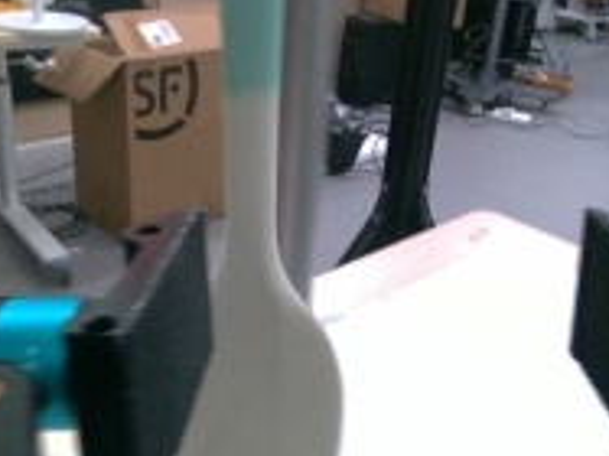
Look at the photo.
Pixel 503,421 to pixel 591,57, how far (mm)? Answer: 5258 millimeters or so.
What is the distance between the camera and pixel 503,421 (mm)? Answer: It's about 495 millimeters away.
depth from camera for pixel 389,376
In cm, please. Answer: 53.4 centimeters.
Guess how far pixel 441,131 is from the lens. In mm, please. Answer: Approximately 3353 millimeters.
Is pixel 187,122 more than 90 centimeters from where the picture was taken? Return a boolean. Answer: True
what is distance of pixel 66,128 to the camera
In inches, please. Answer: Close to 108.6 inches.
